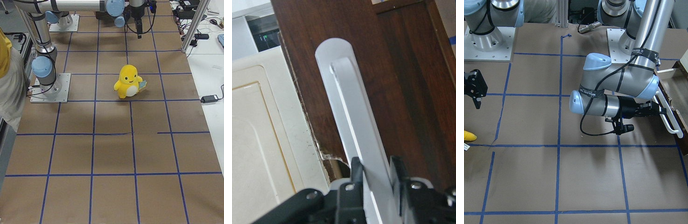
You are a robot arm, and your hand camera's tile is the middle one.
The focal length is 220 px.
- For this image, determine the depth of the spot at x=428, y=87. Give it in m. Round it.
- 0.27 m
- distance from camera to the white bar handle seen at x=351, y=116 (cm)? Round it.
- 15 cm
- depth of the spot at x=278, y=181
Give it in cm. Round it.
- 27 cm
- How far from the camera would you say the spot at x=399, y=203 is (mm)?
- 120 mm
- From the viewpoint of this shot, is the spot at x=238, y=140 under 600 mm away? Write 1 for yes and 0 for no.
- 1
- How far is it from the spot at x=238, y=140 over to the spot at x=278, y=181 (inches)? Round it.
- 3 in
